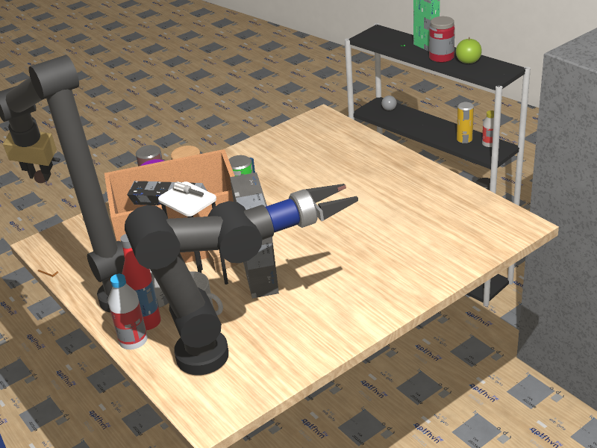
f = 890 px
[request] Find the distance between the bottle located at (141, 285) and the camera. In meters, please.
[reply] 1.87
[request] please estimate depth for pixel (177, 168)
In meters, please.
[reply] 2.19
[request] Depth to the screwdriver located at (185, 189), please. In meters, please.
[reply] 1.91
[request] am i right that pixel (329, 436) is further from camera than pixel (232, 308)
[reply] Yep
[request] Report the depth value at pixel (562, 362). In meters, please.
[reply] 2.81
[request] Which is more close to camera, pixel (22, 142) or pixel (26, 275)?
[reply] pixel (22, 142)
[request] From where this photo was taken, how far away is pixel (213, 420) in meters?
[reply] 1.71
